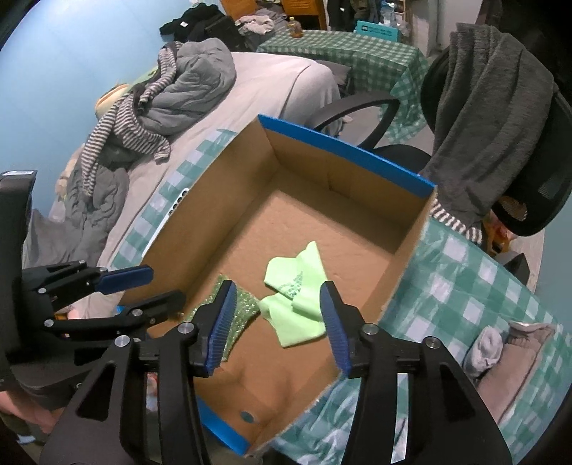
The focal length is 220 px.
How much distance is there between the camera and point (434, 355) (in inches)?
2.29

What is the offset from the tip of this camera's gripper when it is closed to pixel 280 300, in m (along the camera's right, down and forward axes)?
(0.003, 0.048, 0.133)

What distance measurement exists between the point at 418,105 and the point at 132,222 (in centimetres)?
168.3

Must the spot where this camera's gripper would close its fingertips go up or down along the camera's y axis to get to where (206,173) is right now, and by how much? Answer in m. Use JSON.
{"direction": "up", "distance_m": 0.105}

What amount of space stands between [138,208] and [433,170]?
107.4 centimetres

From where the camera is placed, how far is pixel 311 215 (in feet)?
0.996

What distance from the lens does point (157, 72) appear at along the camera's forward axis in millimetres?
881

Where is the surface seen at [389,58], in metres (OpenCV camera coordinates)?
(0.667, -1.027, 0.871)

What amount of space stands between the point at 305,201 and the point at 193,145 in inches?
28.61

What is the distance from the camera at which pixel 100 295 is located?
2.324ft

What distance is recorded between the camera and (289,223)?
309 mm

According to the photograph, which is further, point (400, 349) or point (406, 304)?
point (406, 304)

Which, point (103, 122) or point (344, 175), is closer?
point (344, 175)

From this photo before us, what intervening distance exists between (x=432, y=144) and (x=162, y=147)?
147.9cm

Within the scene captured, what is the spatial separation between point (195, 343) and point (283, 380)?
0.219 meters

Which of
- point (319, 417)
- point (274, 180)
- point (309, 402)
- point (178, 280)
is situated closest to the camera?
point (309, 402)

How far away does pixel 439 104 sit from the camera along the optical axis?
0.365 m

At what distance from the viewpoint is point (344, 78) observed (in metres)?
1.077

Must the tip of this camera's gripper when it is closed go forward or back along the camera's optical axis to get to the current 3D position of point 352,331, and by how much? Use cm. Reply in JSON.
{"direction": "back", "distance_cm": 4.9}

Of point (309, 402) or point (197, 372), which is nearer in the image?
point (197, 372)

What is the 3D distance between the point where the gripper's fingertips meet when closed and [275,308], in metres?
0.137

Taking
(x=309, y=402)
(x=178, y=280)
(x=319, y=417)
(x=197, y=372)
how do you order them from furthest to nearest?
(x=178, y=280) > (x=319, y=417) > (x=309, y=402) > (x=197, y=372)

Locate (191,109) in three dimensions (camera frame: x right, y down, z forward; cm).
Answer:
(-38.7, -54.9, 83.4)

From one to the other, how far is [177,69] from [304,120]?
27.45 inches

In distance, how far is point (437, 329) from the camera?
0.203 meters

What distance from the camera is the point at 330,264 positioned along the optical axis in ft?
0.896

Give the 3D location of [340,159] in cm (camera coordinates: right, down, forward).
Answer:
(7.0, -7.9, 22.6)
